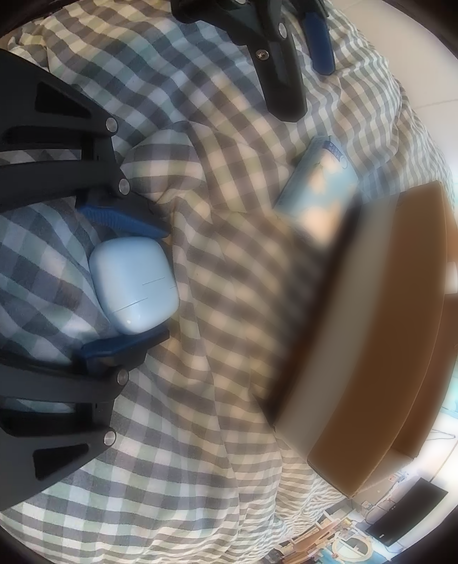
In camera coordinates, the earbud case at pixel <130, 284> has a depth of 88 mm.
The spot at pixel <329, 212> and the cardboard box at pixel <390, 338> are 89 mm apart.
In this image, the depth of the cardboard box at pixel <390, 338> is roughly 88 mm.
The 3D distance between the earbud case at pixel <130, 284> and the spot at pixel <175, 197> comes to 56 mm.
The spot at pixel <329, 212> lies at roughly 129 mm from the camera.
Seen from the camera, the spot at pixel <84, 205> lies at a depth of 61 mm.
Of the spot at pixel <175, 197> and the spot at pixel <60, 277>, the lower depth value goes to the spot at pixel <60, 277>.
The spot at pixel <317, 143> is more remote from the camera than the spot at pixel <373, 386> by 32 mm.
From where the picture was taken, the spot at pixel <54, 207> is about 67 mm away.
